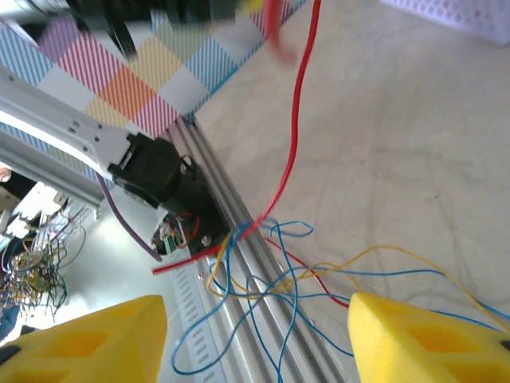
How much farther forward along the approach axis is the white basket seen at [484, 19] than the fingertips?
~0.299 m
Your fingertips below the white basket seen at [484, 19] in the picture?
yes
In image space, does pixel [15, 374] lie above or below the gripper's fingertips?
below
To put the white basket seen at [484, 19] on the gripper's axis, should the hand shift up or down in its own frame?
up
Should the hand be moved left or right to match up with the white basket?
right
